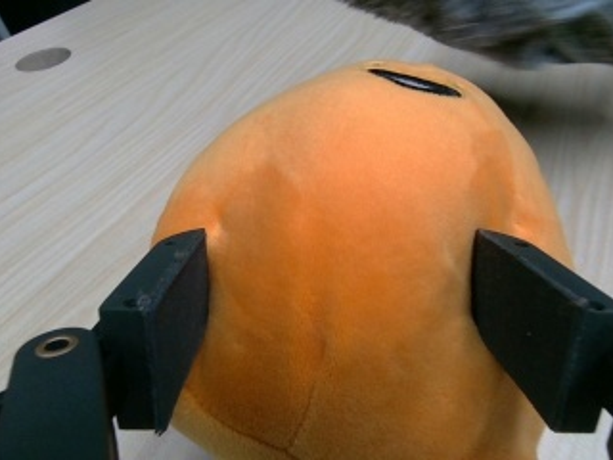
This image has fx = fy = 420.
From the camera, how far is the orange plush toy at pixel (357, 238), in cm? 8.7 cm.
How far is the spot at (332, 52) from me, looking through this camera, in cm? 35.9 cm.
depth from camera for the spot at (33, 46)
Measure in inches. 16.1 in.
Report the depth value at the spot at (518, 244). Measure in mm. 87 mm.
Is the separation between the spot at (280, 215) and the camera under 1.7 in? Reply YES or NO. NO.
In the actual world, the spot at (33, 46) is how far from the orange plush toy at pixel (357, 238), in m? 0.466 m.
